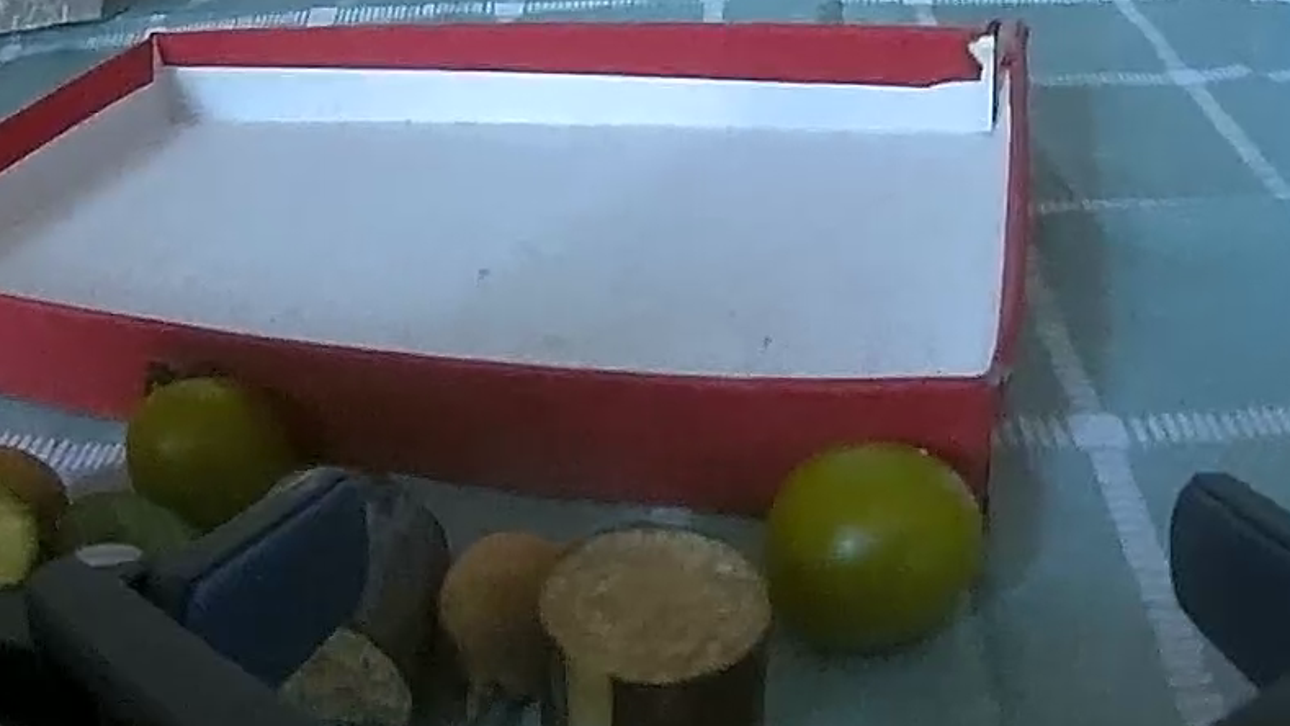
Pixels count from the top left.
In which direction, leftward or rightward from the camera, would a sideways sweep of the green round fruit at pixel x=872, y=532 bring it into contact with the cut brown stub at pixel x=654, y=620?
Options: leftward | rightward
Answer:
leftward
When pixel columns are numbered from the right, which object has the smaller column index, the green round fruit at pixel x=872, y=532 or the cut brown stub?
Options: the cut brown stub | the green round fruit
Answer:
the green round fruit
